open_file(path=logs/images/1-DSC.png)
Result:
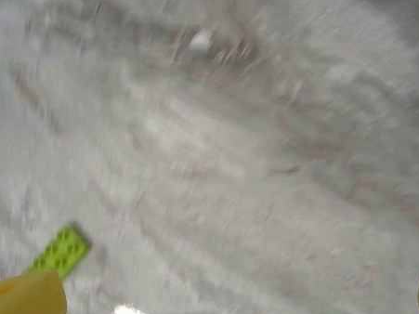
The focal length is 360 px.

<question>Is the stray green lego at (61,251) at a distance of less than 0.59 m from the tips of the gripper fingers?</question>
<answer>Yes</answer>
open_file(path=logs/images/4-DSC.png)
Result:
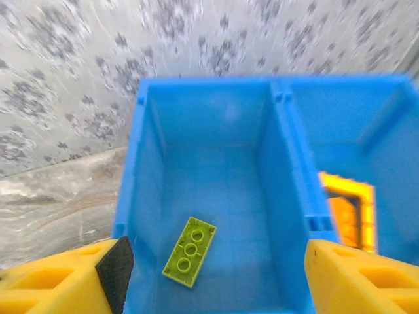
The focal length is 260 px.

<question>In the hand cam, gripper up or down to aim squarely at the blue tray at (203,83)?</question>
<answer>up</answer>
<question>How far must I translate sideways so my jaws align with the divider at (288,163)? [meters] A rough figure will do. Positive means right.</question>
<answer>0.07</answer>
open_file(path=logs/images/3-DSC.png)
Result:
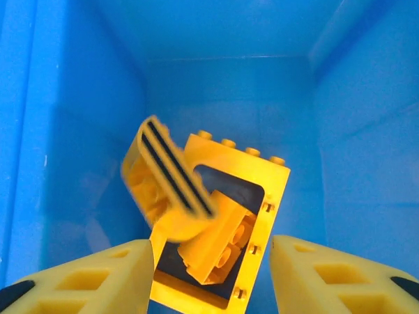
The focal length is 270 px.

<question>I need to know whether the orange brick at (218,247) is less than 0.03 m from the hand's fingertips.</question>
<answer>No</answer>
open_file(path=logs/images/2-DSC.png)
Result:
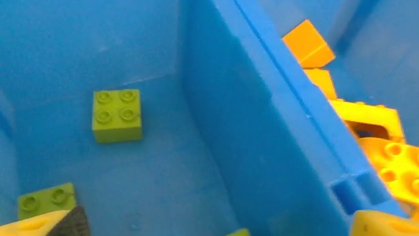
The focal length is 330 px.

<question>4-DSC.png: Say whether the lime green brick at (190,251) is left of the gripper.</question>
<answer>Yes</answer>
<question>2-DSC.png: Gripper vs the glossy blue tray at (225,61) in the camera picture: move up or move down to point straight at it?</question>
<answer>up</answer>
